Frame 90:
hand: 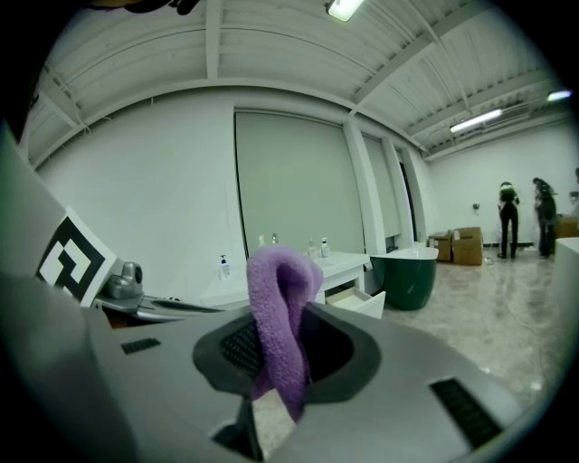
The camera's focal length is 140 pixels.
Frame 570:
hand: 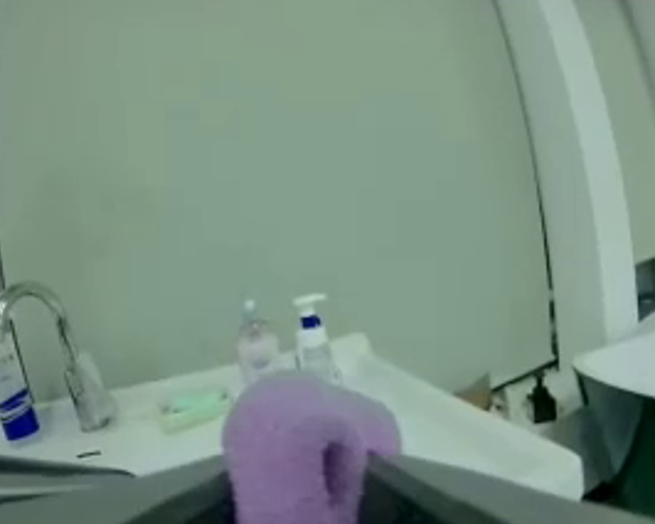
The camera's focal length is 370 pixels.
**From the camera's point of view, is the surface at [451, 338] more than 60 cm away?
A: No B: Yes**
B: Yes

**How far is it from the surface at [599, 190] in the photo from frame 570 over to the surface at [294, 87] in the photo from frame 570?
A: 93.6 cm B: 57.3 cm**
A: 93.6 cm

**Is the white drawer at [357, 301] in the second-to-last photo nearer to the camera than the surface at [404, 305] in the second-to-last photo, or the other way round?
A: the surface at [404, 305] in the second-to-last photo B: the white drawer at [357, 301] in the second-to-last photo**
B: the white drawer at [357, 301] in the second-to-last photo

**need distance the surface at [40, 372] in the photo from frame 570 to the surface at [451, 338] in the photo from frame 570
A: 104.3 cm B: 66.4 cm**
A: 104.3 cm

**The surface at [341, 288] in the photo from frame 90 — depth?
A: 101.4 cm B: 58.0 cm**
A: 101.4 cm

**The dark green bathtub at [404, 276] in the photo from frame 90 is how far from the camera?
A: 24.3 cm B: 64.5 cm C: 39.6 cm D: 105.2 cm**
D: 105.2 cm

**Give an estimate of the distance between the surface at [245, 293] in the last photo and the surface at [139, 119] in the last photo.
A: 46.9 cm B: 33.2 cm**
A: 46.9 cm

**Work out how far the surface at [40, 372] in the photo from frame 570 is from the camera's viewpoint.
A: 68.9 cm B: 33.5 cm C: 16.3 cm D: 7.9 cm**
A: 68.9 cm

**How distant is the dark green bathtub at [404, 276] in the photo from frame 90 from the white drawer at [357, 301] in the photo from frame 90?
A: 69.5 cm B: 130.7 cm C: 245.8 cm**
A: 69.5 cm

